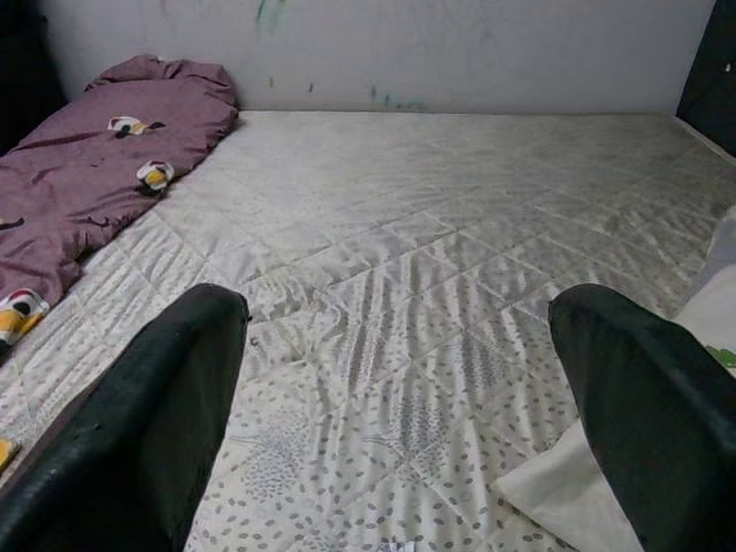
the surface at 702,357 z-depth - 0.07 metres
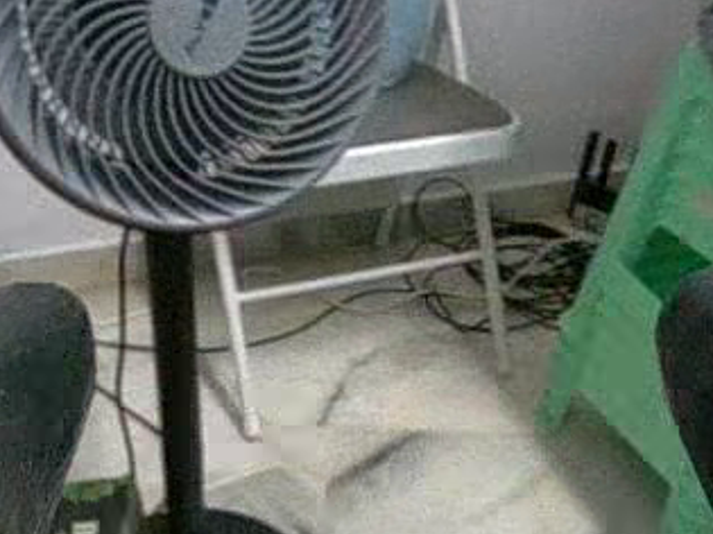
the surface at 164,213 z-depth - 0.56 metres
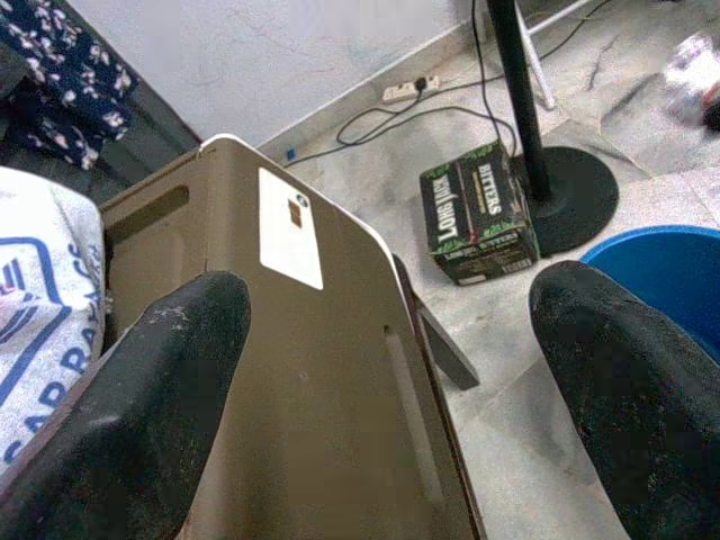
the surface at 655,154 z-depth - 0.93 metres
